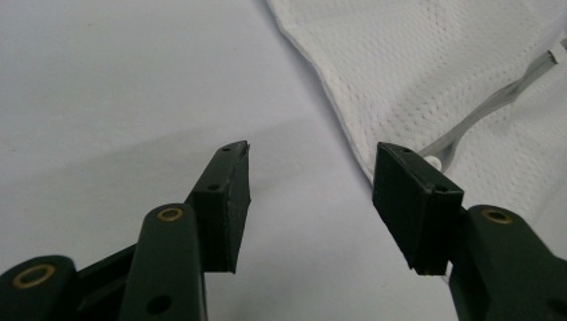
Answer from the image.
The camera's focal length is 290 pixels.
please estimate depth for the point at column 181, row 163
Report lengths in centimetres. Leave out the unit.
13.1
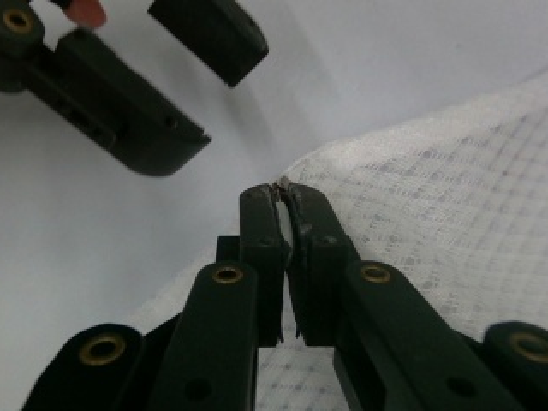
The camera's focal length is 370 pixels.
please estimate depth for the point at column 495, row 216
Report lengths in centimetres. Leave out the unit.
12.2
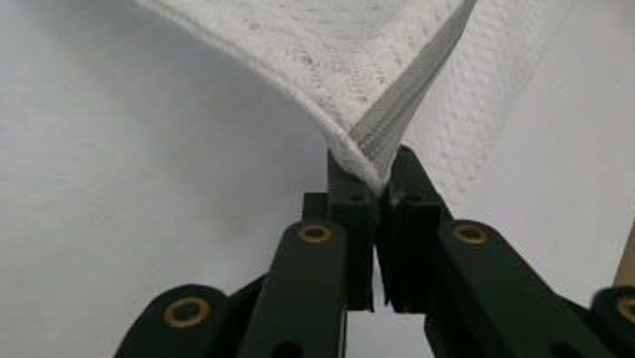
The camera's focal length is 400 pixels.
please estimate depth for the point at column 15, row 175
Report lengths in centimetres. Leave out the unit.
10.0
